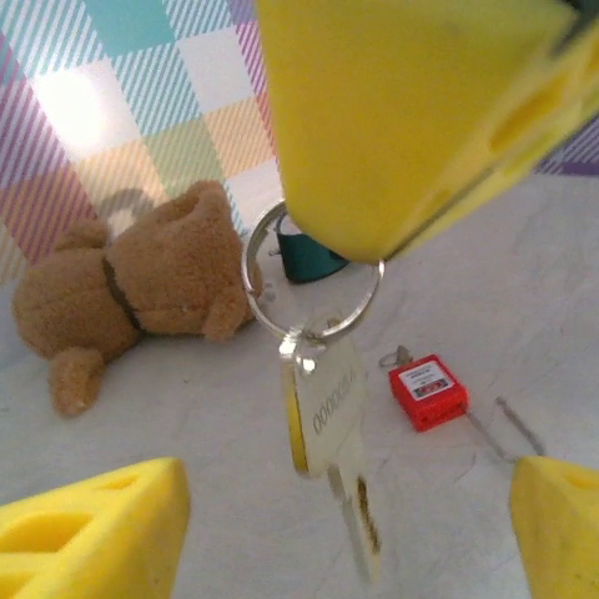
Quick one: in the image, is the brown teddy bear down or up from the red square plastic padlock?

up

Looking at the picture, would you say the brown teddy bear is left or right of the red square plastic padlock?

left

